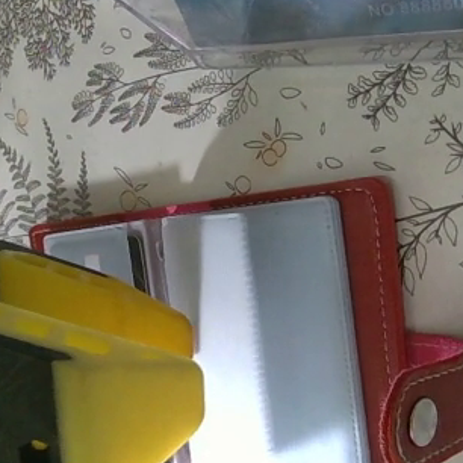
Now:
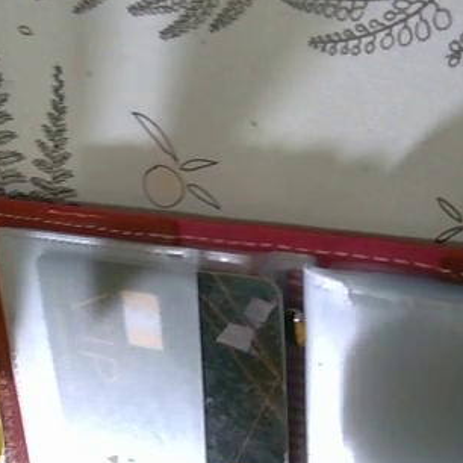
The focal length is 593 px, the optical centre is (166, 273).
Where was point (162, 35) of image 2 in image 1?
[122, 131]
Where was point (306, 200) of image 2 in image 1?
[181, 194]
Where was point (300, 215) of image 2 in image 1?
[180, 202]
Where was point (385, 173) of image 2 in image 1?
[206, 175]
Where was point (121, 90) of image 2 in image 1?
[109, 158]
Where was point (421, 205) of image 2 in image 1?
[220, 186]
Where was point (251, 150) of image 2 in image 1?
[159, 175]
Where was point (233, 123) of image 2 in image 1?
[152, 164]
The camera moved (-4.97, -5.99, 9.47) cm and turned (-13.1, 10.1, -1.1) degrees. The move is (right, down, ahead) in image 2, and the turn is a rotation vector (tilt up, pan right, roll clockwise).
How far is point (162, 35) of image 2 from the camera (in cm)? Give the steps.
In image 1: (122, 131)
Lens distortion: small
Corrected for the turn = (122, 131) rotated by (13.1, -10.1, 1.1) degrees = (10, -33)
Parallax in x = 10 - 162 = -152 px
Pixels from centre = 10 - 166 = -156 px
Depth = (focal length × move right - pixels from centre × move ahead) / parallax = (593 × (-4.97) - (-156) × 9.47) / (-152) = (-2947.21 - (-1477.32)) / (-152) = -1469.89 / (-152) = 9.7 cm
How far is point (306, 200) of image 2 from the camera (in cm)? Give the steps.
In image 1: (181, 194)
Lens distortion: small
Corrected for the turn = (181, 194) rotated by (13.1, -10.1, 1.1) degrees = (76, 46)
Parallax in x = 76 - 306 = -230 px
Pixels from centre = 76 - 166 = -90 px
Depth = (focal length × move right - pixels from centre × move ahead) / parallax = (593 × (-4.97) - (-90) × 9.47) / (-230) = (-2947.21 - (-852.3)) / (-230) = -2094.91 / (-230) = 9.1 cm
